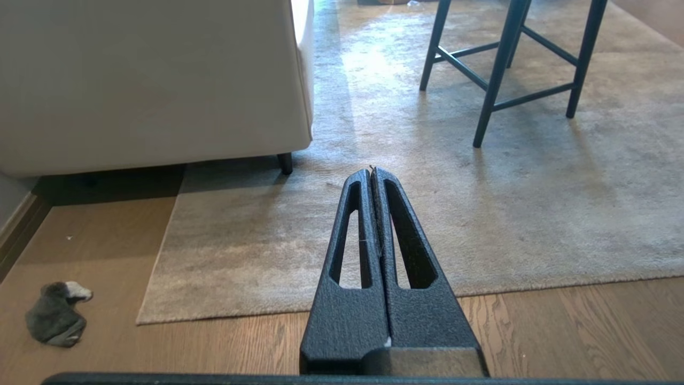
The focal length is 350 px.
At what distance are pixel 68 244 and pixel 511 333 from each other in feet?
3.85

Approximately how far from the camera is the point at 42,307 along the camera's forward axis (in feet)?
2.53

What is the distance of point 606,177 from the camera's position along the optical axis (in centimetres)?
99.9

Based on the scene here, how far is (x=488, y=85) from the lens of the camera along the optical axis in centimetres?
100.4

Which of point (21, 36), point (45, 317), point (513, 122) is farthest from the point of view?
point (513, 122)

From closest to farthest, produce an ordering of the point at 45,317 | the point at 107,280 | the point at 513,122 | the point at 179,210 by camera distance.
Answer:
1. the point at 45,317
2. the point at 107,280
3. the point at 179,210
4. the point at 513,122

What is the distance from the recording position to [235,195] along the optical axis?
1035mm

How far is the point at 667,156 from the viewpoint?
1043 mm

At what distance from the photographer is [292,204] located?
1.00 metres

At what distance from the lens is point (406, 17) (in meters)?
1.77

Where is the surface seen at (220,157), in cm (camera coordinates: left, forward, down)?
(33.3, 93.4, -10.6)

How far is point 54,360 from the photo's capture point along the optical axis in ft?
2.51

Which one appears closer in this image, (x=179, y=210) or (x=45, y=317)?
(x=45, y=317)

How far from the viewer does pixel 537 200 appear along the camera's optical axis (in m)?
0.96

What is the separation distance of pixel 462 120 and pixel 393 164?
1.105ft

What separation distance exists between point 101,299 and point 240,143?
517mm

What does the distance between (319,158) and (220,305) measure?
53.4 centimetres

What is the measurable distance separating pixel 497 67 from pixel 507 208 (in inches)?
15.48

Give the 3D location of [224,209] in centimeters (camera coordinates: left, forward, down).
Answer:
(34.8, 100.3, 3.8)

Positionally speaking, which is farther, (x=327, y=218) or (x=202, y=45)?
(x=327, y=218)

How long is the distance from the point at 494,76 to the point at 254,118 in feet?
2.21

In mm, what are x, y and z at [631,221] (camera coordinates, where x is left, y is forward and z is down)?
(-762, 902, 65)

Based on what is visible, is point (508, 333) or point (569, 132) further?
point (569, 132)
